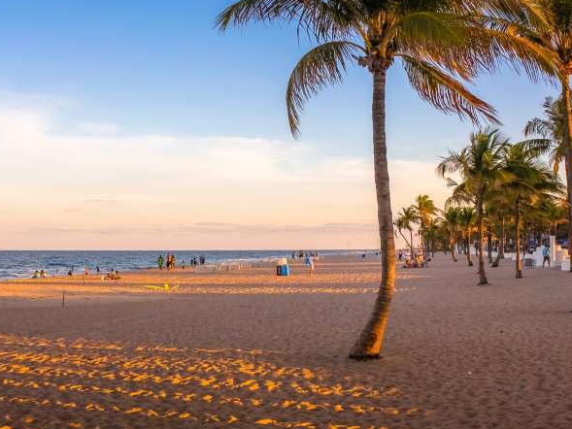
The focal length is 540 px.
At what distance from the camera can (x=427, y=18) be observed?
790cm

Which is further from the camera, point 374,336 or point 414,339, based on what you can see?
point 414,339

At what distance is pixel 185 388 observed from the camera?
7920mm

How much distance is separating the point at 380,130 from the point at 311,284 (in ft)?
66.2

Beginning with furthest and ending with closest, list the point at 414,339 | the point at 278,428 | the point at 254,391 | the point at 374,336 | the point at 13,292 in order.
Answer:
the point at 13,292
the point at 414,339
the point at 374,336
the point at 254,391
the point at 278,428

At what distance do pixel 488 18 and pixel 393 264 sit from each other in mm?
4498

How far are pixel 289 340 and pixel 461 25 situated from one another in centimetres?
708

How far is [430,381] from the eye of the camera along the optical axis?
7.85 metres

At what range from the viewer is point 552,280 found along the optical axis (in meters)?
26.2

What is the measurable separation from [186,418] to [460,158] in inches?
833

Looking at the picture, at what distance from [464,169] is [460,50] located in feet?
58.1

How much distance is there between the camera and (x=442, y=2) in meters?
8.97

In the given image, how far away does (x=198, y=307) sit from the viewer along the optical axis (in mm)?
19319

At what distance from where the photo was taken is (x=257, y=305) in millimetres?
19166

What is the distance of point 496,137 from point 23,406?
885 inches

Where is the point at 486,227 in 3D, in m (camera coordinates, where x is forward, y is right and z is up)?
(65.88, 24.67, -1.63)

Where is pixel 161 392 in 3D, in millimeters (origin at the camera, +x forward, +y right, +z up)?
(7736, -1736, -2496)

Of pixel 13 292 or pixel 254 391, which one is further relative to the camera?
pixel 13 292

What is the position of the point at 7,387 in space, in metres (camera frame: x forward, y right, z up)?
(8.15, -4.06, -2.53)

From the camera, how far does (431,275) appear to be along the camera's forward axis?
118ft

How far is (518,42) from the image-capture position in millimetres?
8096

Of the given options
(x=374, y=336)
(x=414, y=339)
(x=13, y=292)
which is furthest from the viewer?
(x=13, y=292)

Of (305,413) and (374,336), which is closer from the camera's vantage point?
(305,413)
